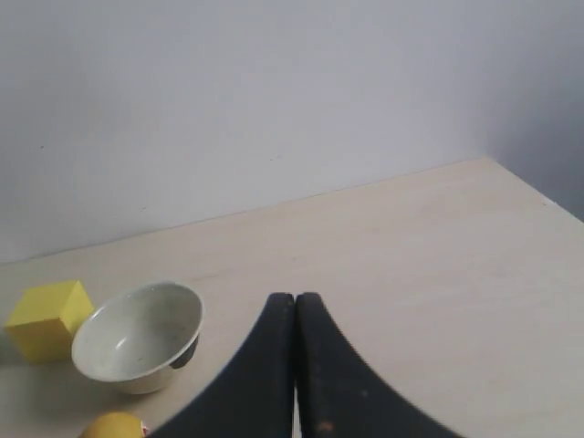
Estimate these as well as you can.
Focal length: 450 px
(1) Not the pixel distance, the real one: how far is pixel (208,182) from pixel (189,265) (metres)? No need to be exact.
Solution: ~0.13 m
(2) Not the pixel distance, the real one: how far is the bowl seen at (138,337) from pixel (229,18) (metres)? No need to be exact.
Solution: ~0.38 m
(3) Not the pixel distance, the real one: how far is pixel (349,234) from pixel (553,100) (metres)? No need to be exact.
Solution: ~0.39 m
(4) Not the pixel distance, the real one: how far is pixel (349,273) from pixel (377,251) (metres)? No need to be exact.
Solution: ~0.05 m
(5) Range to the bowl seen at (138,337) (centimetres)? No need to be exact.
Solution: Looks like 48 cm.
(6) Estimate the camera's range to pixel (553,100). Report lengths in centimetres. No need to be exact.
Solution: Maybe 70 cm.
